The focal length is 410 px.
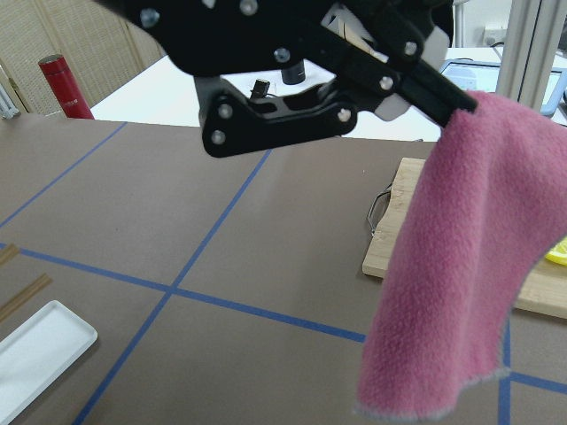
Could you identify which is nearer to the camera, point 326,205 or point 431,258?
point 431,258

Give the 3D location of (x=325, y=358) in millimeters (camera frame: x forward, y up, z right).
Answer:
(440, -158, 44)

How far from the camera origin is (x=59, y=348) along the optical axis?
1.654ft

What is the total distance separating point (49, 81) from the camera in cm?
104.2

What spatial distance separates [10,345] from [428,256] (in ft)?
1.860

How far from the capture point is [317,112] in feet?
0.505

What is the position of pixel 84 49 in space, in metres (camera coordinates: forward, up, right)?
(1.886, 0.748, -0.923)

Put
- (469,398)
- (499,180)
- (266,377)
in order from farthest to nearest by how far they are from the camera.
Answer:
1. (266,377)
2. (469,398)
3. (499,180)

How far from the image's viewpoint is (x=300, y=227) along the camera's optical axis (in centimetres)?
60.1

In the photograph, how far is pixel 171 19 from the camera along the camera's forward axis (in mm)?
131

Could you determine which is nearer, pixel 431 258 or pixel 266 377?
pixel 431 258

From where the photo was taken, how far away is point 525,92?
1.879ft

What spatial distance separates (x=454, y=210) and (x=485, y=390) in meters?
0.322

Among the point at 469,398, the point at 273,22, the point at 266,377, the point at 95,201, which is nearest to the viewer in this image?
the point at 273,22

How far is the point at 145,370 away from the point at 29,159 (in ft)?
2.177

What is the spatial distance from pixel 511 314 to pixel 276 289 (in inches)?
10.54

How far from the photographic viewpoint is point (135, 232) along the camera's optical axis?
65.3 cm

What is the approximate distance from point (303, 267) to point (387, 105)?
403 millimetres

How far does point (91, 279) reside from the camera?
58.8 centimetres

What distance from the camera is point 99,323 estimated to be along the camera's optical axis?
526 millimetres

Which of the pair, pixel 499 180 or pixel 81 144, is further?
pixel 81 144

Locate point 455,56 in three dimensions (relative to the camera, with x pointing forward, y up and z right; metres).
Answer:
(1.184, 0.449, 0.495)

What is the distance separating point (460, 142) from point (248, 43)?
0.084 meters
